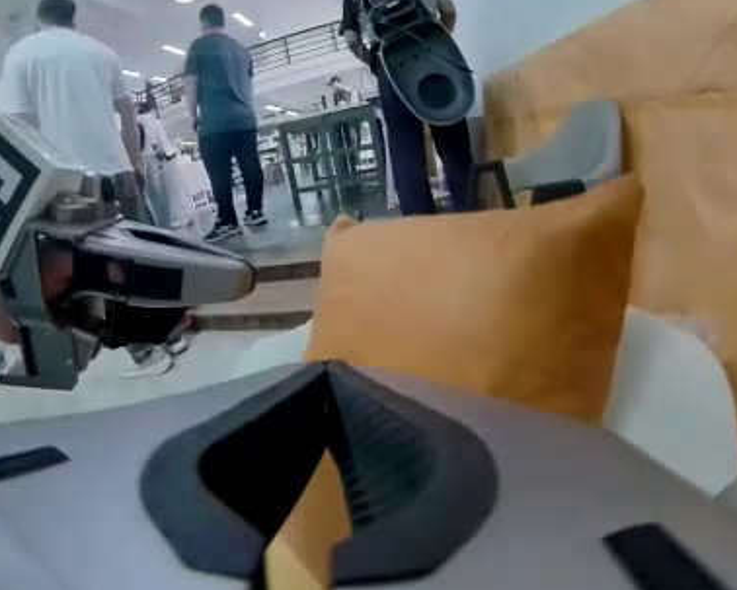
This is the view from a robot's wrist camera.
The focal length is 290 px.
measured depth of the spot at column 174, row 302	152 millimetres.
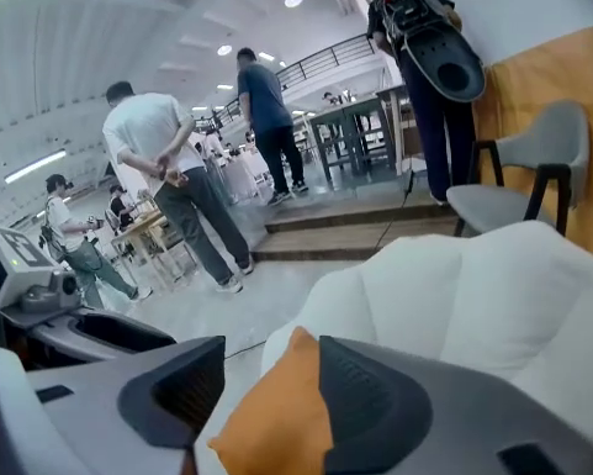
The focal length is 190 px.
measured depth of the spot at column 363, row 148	2142 millimetres.
